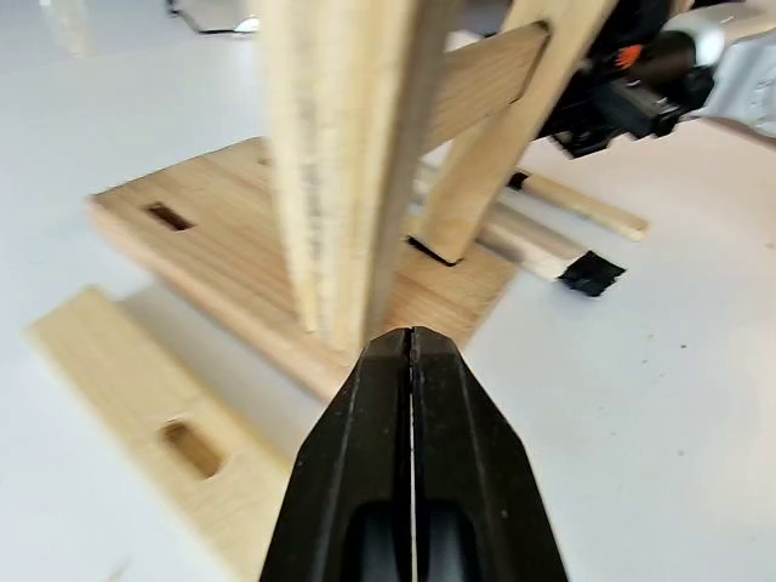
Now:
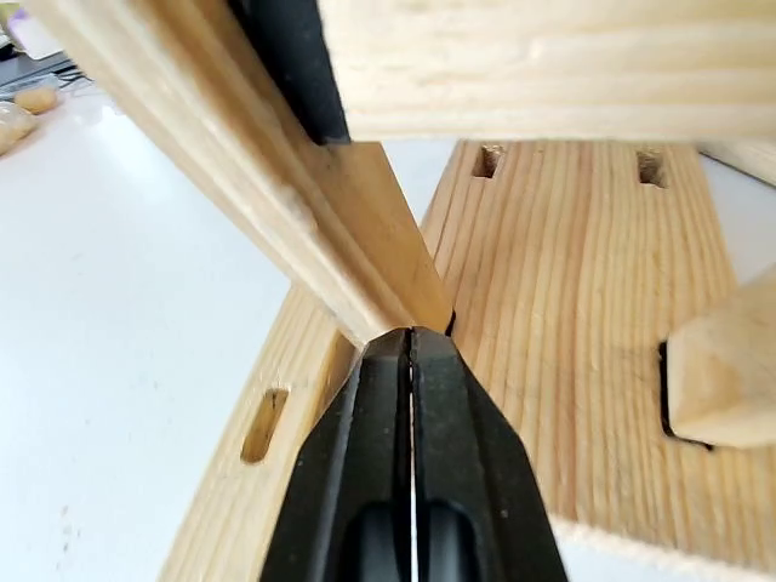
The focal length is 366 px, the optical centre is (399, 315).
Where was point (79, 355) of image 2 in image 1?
out of view
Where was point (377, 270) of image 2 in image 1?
moved
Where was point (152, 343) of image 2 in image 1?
out of view
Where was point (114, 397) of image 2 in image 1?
out of view
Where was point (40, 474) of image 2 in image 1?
out of view
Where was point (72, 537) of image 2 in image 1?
out of view
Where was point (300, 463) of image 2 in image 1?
on the gripper
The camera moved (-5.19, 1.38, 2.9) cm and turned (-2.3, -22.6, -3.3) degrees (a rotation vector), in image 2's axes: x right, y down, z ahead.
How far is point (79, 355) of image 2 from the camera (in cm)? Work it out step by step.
Same point in image 1: out of view, so can't triangulate
Depth ≈ 19.0 cm
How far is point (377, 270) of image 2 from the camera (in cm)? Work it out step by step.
Same point in image 1: it moved, so can't triangulate
Depth ≈ 9.7 cm
